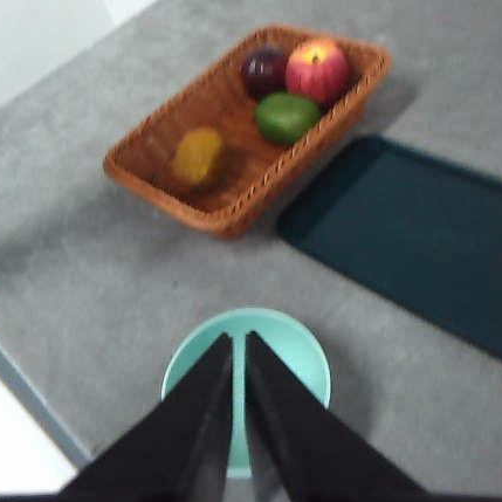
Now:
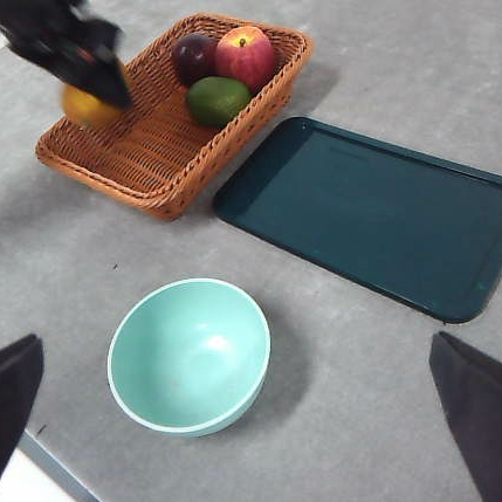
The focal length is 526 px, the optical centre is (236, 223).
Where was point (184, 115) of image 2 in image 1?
[251, 129]
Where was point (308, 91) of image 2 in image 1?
[383, 108]
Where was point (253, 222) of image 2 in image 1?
[318, 247]
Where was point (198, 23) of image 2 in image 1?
[270, 36]
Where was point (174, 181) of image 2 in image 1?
[237, 204]
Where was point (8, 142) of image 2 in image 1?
[79, 151]
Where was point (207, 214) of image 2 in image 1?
[270, 235]
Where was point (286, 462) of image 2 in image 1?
out of view
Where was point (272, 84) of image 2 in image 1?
[344, 103]
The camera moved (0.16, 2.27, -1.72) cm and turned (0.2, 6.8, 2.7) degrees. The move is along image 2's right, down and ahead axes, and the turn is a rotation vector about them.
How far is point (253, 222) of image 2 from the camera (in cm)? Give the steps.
Match in image 1: (318, 247)
Lens distortion: small
Corrected for the turn = (318, 247) rotated by (-0.2, -6.8, -2.7) degrees = (256, 246)
Shift in y = 246 − 222 = 24 px
Pixels from centre = 246 − 223 = 23 px
Depth = (focal length × move down − pixels from centre × move ahead) / shift = (526 × 2.27 − 23 × (-1.72)) / 24 = (1194.02 − (-39.56)) / 24 = 1233.58 / 24 = 51.4 cm
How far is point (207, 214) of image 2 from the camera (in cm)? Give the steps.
Match in image 1: (270, 235)
Lens distortion: small
Corrected for the turn = (270, 235) rotated by (-0.2, -6.8, -2.7) degrees = (208, 237)
Shift in y = 237 − 214 = 23 px
Pixels from centre = 237 − 223 = 14 px
Depth = (focal length × move down − pixels from centre × move ahead) / shift = (526 × 2.27 − 14 × (-1.72)) / 23 = (1194.02 − (-24.08)) / 23 = 1218.1 / 23 = 53.0 cm
